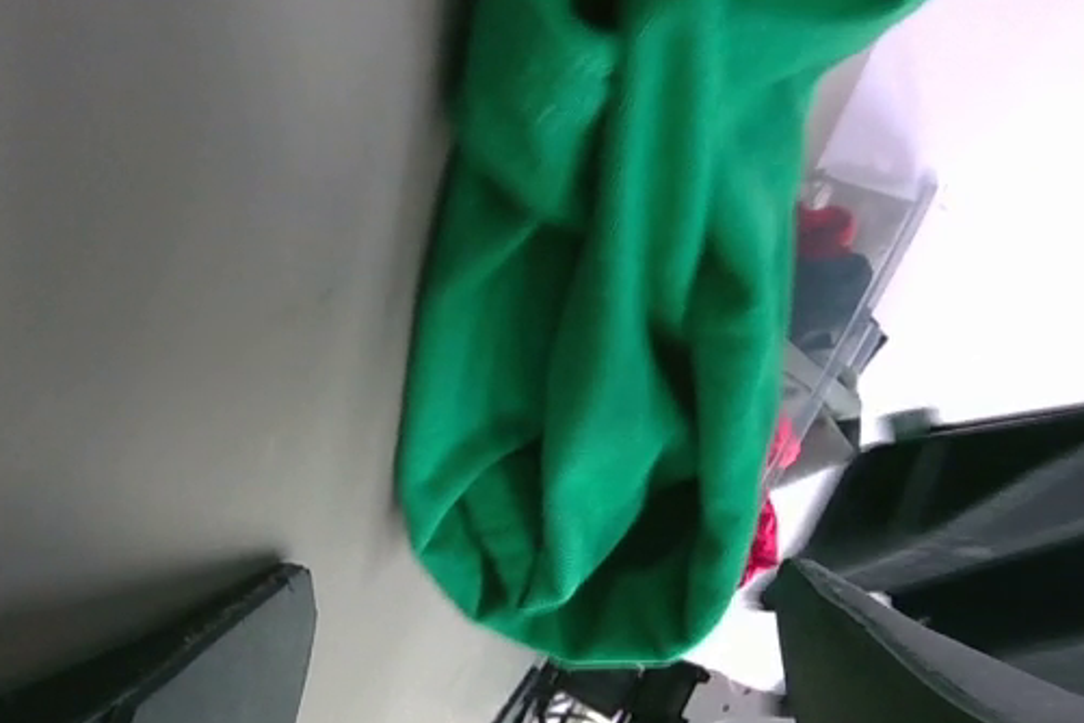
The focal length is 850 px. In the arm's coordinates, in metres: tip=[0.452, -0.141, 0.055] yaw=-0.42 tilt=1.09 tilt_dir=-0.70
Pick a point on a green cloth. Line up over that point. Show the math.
Green cloth: at (598, 362)
Where the gripper would land: (359, 485)
Gap right in the picture ≈ 0.031 m
Gap up in the picture ≈ 0.024 m
Picture right, in the arm's axes = (cos(yaw), sin(yaw)) = (cos(-0.42), sin(-0.42)) = (0.913, -0.408)
Picture up, in the arm's axes = (-sin(yaw), cos(yaw)) = (0.408, 0.913)
Move = gap right × picture right + gap up × picture up = 0.031 × (0.913, -0.408) + 0.024 × (0.408, 0.913) = (0.038, 0.009) m
Goal = tip + move = (0.452, -0.141) + (0.038, 0.009) = (0.490, -0.132) m
Distance to move = √(0.038² + 0.009²) = 0.039 m
Lined up before the move (within 0.02 m)? 0.039 ≥ 0.02, so no
